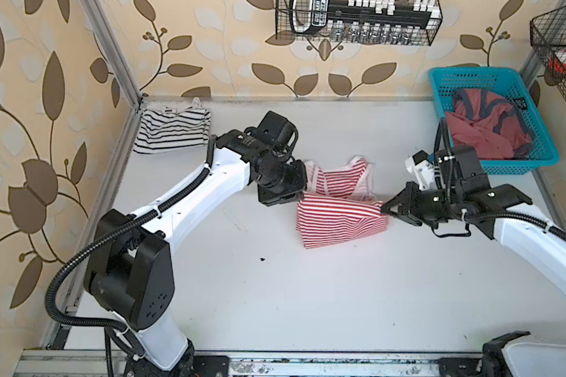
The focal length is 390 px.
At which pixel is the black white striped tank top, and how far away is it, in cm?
(165, 128), 112.2 cm
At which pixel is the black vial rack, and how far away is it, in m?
(367, 17), 0.849 m
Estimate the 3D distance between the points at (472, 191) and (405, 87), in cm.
62.6
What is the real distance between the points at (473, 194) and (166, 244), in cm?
45.9
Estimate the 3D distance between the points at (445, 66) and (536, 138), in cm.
31.3
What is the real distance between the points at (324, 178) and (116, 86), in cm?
68.6
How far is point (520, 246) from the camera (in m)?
0.551
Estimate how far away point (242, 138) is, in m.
0.627
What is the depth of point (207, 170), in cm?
54.7
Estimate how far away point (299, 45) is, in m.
1.117
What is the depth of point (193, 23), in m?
1.057
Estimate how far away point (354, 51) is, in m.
1.132
